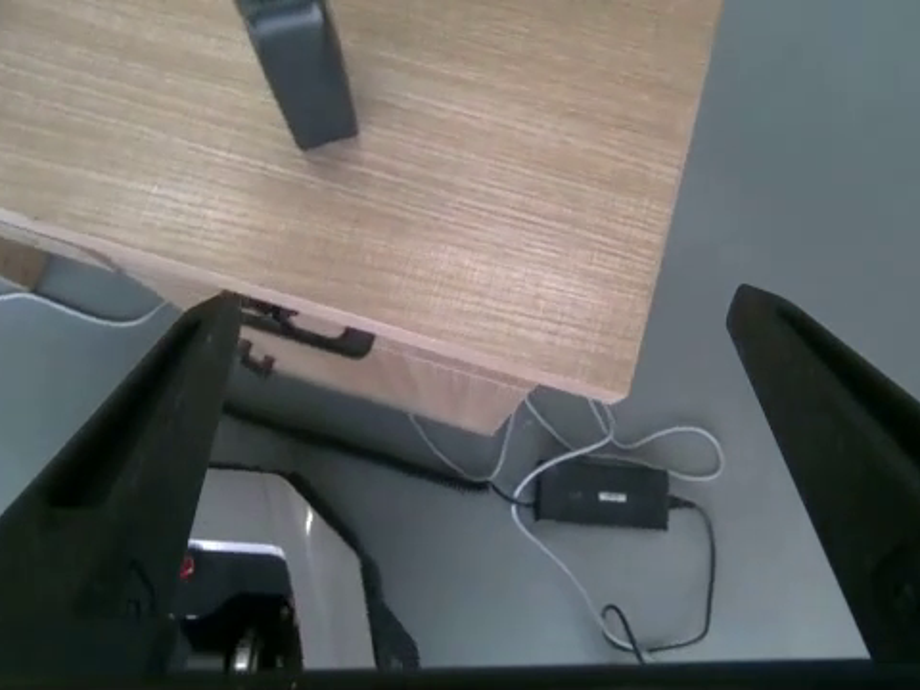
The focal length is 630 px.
Q1. How wide should I open the fingers to get around the power adapter seen at (x=593, y=491)? Answer in mm. Return JSON.
A1. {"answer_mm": 97}

